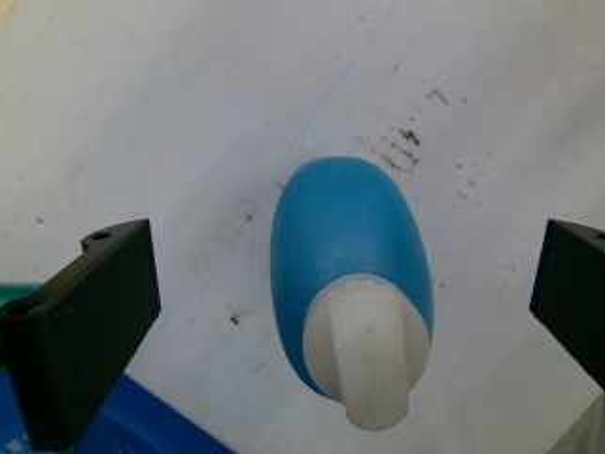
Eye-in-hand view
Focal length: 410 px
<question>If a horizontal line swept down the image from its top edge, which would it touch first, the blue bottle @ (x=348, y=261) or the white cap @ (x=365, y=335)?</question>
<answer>The blue bottle</answer>
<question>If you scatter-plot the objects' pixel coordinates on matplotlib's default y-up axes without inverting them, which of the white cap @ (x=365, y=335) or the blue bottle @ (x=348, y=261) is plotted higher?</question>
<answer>The white cap</answer>
